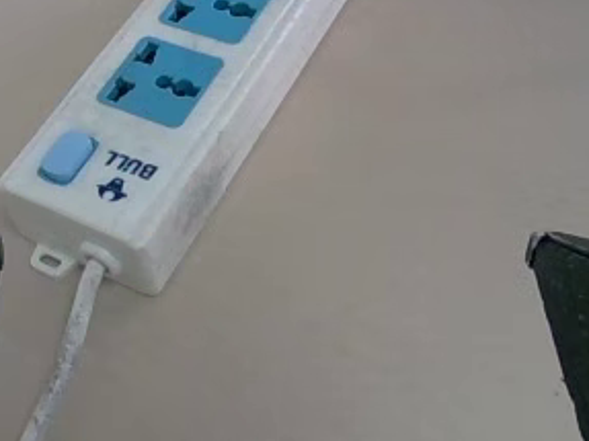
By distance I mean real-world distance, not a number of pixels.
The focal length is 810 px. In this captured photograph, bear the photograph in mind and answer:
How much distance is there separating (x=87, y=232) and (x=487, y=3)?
7.19 inches

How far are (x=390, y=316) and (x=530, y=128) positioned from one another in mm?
88

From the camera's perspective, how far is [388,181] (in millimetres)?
281

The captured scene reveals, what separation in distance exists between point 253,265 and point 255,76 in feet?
0.203

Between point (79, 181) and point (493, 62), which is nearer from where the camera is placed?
point (79, 181)

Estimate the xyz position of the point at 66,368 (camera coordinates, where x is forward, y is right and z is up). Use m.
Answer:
(0.243, -0.070, -0.045)

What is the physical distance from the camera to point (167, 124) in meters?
0.253

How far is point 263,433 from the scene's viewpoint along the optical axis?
0.772 feet

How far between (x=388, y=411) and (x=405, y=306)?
34mm

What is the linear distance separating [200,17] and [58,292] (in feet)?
0.347

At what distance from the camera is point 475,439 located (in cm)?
23.4

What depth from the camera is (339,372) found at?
0.245 m

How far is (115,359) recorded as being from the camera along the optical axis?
247 mm

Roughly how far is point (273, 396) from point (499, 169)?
10.9 cm

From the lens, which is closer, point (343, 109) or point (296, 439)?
point (296, 439)

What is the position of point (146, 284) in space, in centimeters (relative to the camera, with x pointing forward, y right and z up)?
(25.3, -4.7, -2.0)

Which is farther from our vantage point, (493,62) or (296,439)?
(493,62)

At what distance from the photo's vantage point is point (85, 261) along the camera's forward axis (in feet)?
0.845

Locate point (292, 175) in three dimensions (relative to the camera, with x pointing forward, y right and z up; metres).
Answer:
(0.283, -0.001, 0.016)

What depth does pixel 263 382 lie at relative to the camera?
0.798 ft

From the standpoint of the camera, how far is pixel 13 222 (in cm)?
26.1
